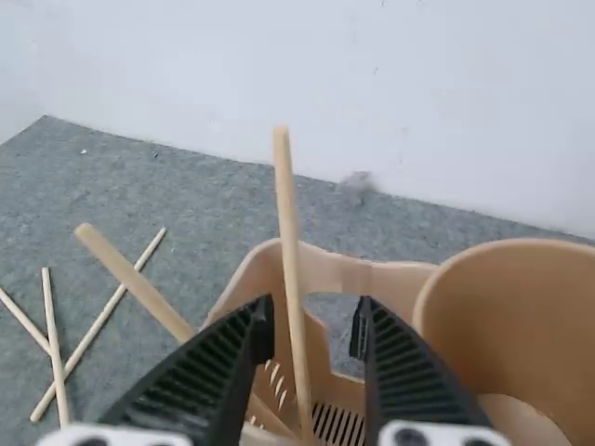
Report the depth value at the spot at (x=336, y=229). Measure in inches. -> Close to 15.0 inches.
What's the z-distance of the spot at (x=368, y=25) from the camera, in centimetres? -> That's 32.7 centimetres.
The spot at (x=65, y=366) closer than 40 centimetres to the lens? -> yes
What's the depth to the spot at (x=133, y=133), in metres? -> Its depth is about 0.555 metres.
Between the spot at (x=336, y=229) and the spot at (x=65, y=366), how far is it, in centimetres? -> About 23.8 centimetres.
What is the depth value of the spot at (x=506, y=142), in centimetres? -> I'd estimate 34.0 centimetres.
